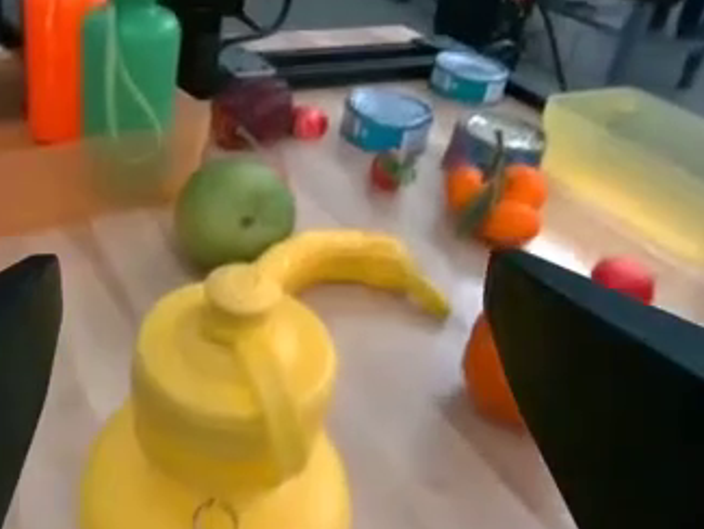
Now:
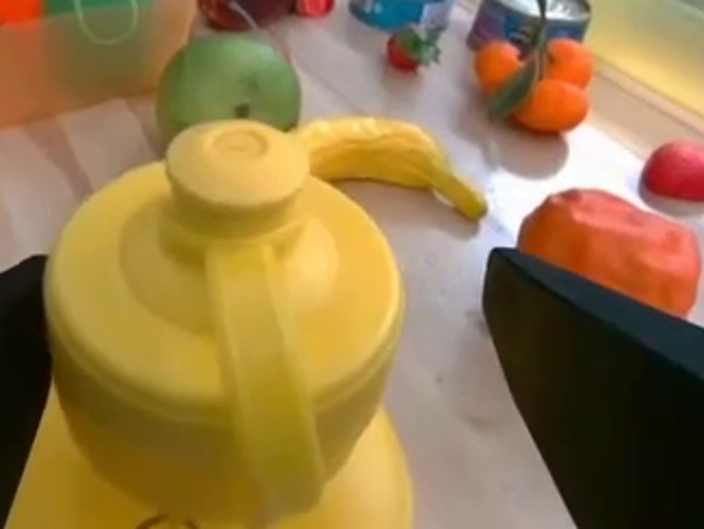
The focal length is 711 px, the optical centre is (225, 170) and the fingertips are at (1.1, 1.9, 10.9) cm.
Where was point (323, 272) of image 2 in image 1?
[292, 349]
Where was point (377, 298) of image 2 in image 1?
[320, 364]
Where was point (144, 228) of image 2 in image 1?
[189, 322]
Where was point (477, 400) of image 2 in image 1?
[433, 465]
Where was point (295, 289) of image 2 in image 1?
[281, 359]
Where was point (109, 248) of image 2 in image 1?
[168, 332]
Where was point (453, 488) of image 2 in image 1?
out of view
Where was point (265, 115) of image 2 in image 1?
[265, 228]
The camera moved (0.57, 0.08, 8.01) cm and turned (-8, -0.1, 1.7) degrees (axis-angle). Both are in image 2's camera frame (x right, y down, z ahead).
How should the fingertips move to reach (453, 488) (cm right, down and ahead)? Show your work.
Same point in image 1: out of view, so can't triangulate
Depth ~ 25.9 cm
Right of the camera = (x - centre x) * depth / focal length = (453 - 225) * 25.9 / 711 = 8.3 cm
Down from the camera = (y - centre y) * depth / focal length = (488 - 170) * 25.9 / 711 = 11.6 cm
From the fingertips = (right, down, depth) - fingertips = (8.3, 11.6, 25.9) - (1.1, 1.9, 10.9) = (7.2, 9.7, 15.0) cm
Between the fingers? no
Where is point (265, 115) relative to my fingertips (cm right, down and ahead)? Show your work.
Same point in image 1: (265, 228)
Lens distortion: small, but the parallax is too slight for a reliable depth
Depth ~ 37.4 cm
Right of the camera = (x - centre x) * depth / focal length = (265 - 225) * 37.4 / 711 = 2.1 cm
Down from the camera = (y - centre y) * depth / focal length = (115 - 170) * 37.4 / 711 = -2.9 cm
From the fingertips = (right, down, depth) - fingertips = (2.1, -2.9, 37.4) - (1.1, 1.9, 10.9) = (1.0, -4.8, 26.5) cm
Between the fingers? no
